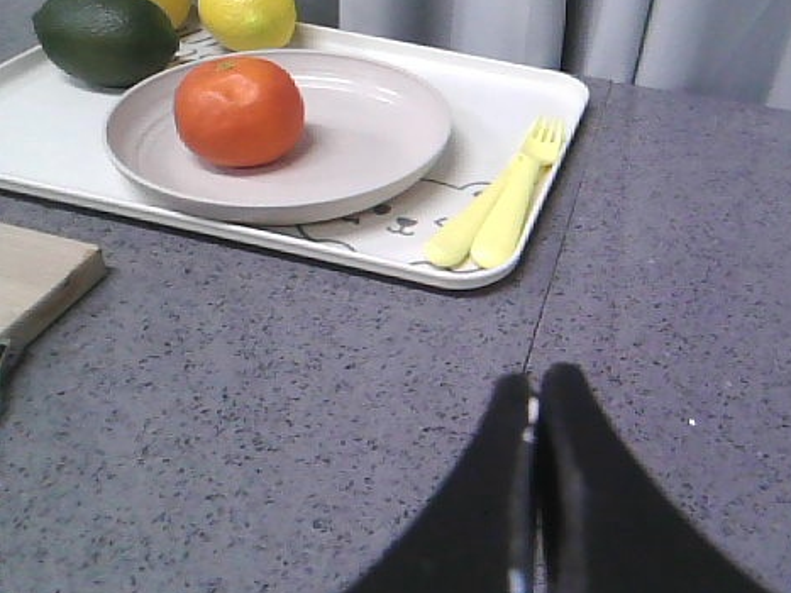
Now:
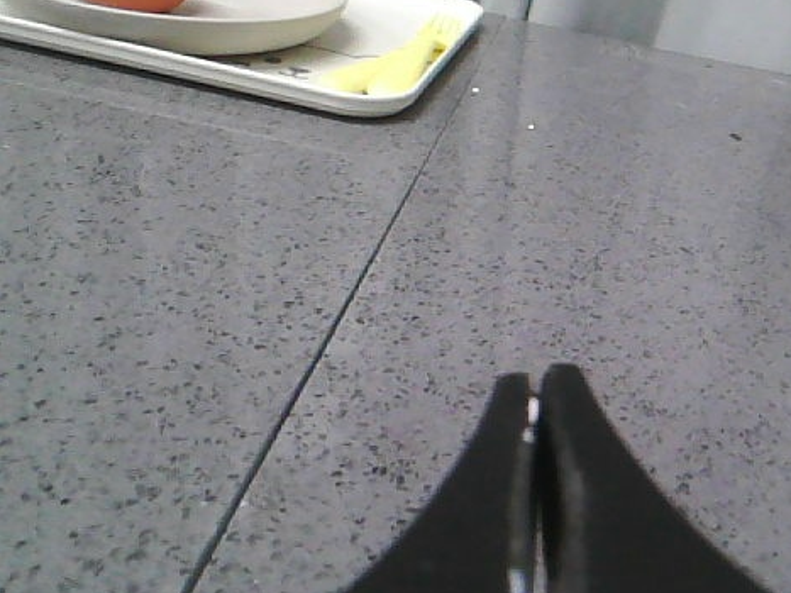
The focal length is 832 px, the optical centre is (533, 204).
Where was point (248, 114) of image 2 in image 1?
[359, 299]
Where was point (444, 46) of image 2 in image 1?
[550, 161]
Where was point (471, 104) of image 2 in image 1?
[576, 242]
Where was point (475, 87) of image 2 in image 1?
[579, 213]
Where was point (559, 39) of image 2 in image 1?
[669, 112]
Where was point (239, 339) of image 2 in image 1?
out of view
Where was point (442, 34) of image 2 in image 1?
[548, 144]
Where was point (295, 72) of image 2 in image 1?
[403, 225]
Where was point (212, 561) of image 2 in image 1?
out of view
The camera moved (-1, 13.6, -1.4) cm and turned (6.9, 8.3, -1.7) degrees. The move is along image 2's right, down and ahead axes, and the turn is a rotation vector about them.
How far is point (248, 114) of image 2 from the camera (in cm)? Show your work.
In image 1: (359, 299)
Lens distortion: small
With the camera's turn undone = (359, 299) rotated by (-6.9, -8.3, 1.7) degrees = (218, 402)
Shift in y = 402 - 114 = 288 px
Pixels from centre = 402 - 204 = 198 px
Depth = (focal length * move down - pixels from centre * move ahead) / shift = (832 * 13.6 - 198 * (-1.4)) / 288 = (11315.2 - (-277.2)) / 288 = 11592.4 / 288 = 40.3 cm
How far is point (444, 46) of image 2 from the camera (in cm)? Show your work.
In image 1: (550, 161)
Lens distortion: small
With the camera's turn undone = (550, 161) rotated by (-6.9, -8.3, 1.7) degrees = (429, 260)
Shift in y = 260 - 46 = 214 px
Pixels from centre = 260 - 204 = 56 px
Depth = (focal length * move down - pixels from centre * move ahead) / shift = (832 * 13.6 - 56 * (-1.4)) / 214 = (11315.2 - (-78.4)) / 214 = 11393.6 / 214 = 53.2 cm
